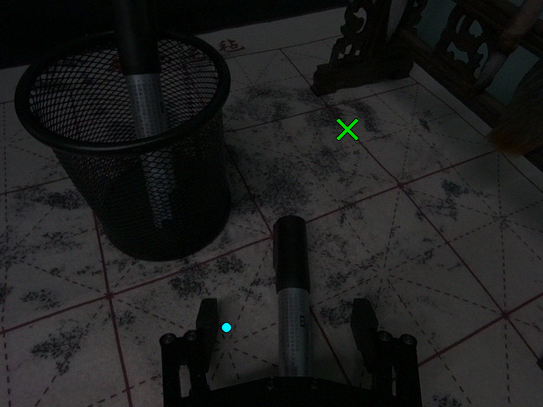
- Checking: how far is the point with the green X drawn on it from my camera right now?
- Approx. 0.271 meters.
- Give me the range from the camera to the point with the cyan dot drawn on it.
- Approx. 0.178 meters.
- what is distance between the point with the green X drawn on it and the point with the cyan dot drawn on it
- Approx. 0.179 meters.
